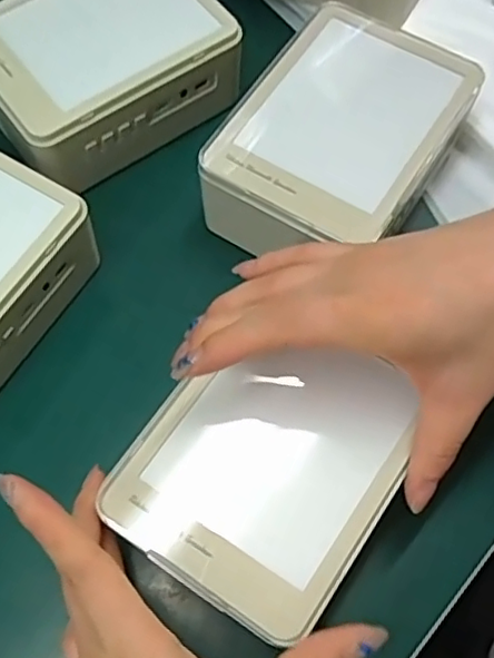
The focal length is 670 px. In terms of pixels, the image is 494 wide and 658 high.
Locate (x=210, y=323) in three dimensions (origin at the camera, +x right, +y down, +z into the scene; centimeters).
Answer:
(-1.6, -0.2, 29.8)

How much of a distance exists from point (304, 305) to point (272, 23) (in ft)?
0.99

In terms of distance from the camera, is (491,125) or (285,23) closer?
(491,125)

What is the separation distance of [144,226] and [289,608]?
0.789ft

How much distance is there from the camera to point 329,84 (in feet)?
2.58

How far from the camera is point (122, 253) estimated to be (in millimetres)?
399

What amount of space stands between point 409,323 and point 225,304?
86mm

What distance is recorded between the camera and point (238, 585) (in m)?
0.27

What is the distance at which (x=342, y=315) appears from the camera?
25.6cm

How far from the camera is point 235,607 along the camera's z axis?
0.26 m

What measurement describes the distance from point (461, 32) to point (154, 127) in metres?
0.21

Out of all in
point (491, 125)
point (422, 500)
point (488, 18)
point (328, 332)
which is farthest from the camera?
point (488, 18)

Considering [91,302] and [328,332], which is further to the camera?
[91,302]

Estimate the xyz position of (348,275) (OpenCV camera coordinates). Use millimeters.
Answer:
(40, -21, 274)

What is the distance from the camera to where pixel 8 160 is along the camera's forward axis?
0.36 m

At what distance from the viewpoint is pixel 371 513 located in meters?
0.28

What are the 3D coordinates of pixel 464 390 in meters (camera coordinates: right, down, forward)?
(0.087, 0.025, 0.270)

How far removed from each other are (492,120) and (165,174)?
0.20m

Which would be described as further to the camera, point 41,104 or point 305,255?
point 41,104

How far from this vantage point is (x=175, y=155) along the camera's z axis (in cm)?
42.7

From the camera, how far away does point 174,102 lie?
15.99 inches

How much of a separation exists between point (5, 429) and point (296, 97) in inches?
23.22

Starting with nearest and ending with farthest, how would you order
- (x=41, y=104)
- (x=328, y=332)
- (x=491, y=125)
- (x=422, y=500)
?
(x=328, y=332), (x=422, y=500), (x=41, y=104), (x=491, y=125)
